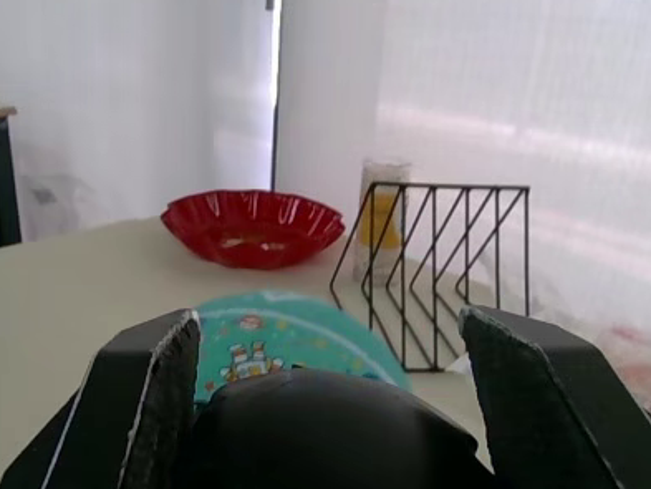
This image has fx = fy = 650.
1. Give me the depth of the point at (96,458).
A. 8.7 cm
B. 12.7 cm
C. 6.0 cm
C
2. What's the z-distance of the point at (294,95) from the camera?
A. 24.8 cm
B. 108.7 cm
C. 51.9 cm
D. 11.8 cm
B
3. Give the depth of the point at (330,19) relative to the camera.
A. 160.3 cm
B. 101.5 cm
B
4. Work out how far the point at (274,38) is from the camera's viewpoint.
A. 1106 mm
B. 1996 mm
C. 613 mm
A
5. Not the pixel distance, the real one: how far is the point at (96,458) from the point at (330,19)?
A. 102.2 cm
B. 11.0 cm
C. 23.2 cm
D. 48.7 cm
A
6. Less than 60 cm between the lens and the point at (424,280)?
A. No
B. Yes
A
